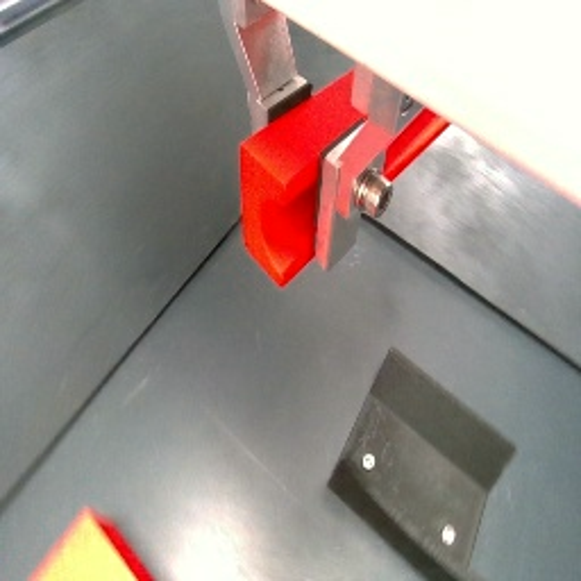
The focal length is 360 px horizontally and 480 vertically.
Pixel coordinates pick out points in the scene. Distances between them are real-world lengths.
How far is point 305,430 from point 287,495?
0.047 meters

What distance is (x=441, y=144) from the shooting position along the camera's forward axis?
1.293 ft

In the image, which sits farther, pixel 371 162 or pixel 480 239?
pixel 480 239

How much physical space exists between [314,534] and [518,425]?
0.703 ft

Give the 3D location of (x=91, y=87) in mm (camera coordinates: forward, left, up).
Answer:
(316, 172, 139)

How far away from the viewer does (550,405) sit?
35.1cm

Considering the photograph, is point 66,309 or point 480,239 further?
point 480,239

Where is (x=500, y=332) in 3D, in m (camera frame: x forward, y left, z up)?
(0.383, -0.235, -0.032)

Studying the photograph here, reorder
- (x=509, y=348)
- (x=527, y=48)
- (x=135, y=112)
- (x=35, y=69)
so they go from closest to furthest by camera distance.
(x=527, y=48)
(x=35, y=69)
(x=135, y=112)
(x=509, y=348)

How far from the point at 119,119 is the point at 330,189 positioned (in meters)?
0.289

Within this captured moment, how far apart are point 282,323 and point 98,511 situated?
8.16 inches

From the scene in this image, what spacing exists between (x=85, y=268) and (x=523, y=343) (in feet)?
1.456

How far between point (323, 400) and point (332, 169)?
0.254m

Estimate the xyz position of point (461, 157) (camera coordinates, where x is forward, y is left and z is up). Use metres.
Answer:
(0.387, -0.195, 0.111)

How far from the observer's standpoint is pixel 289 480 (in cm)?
31.2

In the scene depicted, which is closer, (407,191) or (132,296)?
(132,296)

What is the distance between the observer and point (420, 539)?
24.7cm

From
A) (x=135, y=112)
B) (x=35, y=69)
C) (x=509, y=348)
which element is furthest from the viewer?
(x=509, y=348)

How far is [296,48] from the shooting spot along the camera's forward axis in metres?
0.449

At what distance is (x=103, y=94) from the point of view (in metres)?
0.322

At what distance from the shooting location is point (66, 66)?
0.304 meters

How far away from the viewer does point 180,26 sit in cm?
36.5

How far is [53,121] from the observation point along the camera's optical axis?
299mm
